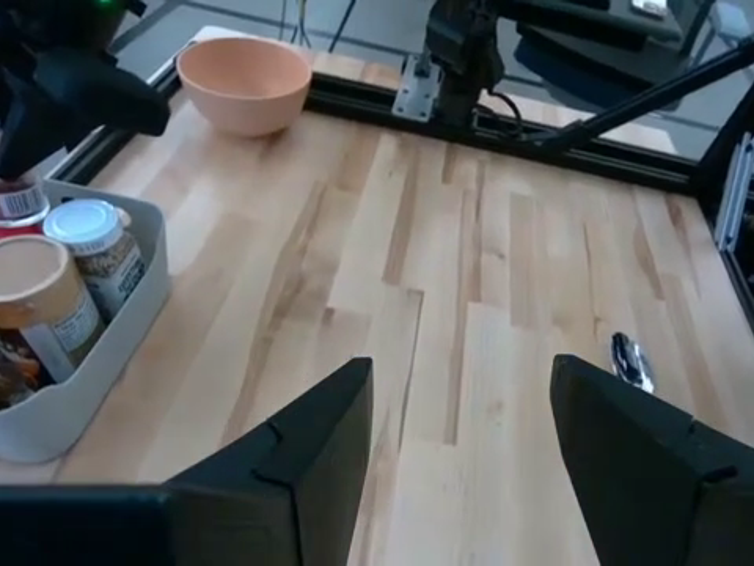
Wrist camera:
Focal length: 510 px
Which way does the cork lid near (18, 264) need to move, left or right, to be horizontally centred in the photo?
right

Is the white-lidded jar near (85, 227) beyond a 20 centimetres straight-line reach from the fingertips of the gripper? (yes/no)
yes

